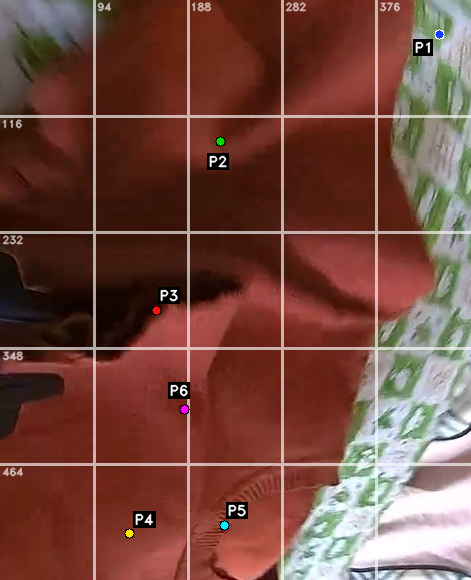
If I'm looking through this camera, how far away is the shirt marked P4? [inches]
8.4 in

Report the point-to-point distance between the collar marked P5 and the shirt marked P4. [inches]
3.2 in

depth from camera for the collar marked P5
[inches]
10.6 in

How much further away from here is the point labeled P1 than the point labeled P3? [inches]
3.1 in

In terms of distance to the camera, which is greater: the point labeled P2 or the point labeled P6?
the point labeled P6

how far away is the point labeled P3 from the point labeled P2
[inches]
2.5 in

